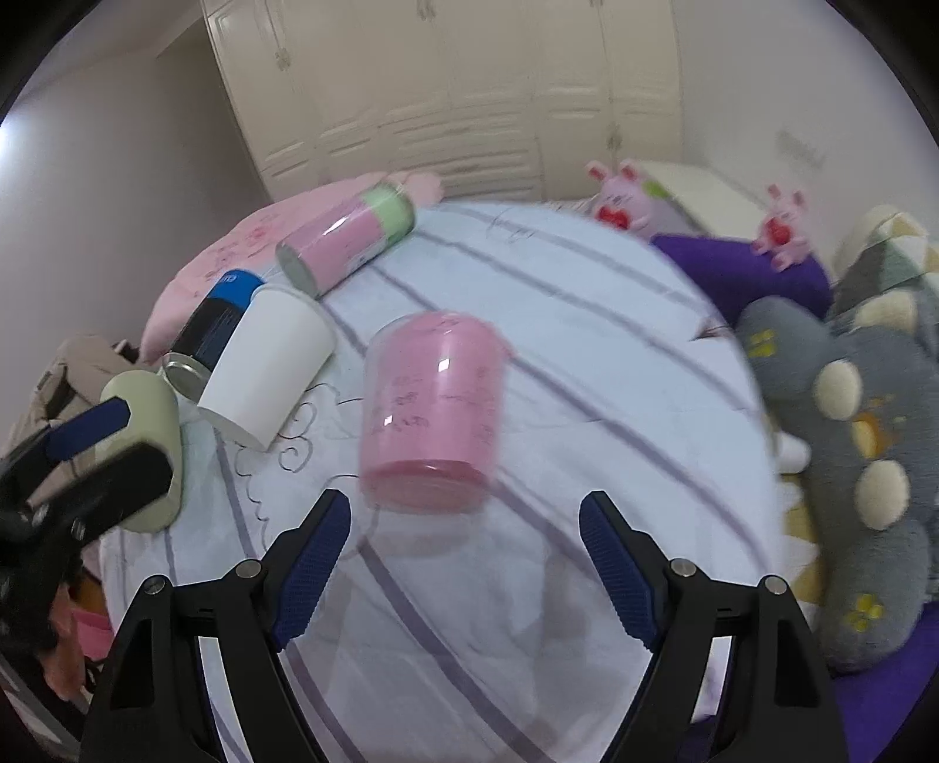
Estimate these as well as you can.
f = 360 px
Which way must the pink cup located at (435, 369) move to reach the white cup located at (281, 343), left or right?
1) left
2) right
1
Is the pink cup located at (435, 369) over 0.02 meters wide?
1) Yes
2) No
1
